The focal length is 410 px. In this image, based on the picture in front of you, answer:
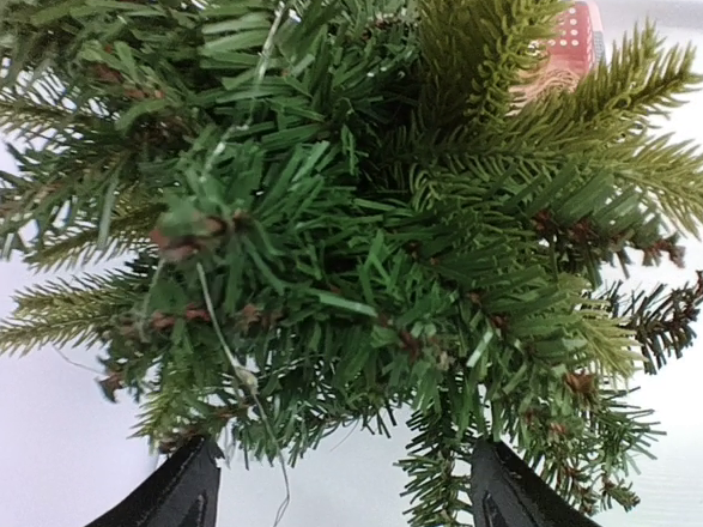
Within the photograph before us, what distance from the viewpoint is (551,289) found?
0.078 m

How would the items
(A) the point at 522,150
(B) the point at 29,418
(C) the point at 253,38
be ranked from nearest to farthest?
1. (C) the point at 253,38
2. (A) the point at 522,150
3. (B) the point at 29,418

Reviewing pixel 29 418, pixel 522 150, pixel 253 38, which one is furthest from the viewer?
pixel 29 418

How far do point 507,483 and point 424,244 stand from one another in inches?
2.23

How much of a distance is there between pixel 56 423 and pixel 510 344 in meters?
0.510

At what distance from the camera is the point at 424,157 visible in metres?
0.106

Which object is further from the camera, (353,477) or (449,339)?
(353,477)

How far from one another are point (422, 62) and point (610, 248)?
64mm

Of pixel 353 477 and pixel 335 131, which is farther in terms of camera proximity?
pixel 353 477

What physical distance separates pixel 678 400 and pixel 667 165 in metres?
0.299

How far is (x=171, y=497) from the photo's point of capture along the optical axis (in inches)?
2.64

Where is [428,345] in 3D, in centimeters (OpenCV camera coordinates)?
(1.4, 1.5, 7.5)

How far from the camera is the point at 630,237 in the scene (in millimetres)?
69

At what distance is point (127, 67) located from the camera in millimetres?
62

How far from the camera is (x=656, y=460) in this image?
24.3 cm

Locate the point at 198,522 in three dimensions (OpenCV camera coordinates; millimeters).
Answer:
(-36, 62, 78)

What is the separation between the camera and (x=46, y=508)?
34.1cm

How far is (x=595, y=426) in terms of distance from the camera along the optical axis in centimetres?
13.3

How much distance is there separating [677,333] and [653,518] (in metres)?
0.260

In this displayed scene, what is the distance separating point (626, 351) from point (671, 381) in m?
0.289

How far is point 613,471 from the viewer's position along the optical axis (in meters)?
0.127

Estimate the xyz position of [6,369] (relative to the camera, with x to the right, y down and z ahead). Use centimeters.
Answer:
(-36.9, 11.8, 31.9)

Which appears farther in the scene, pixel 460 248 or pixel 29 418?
pixel 29 418
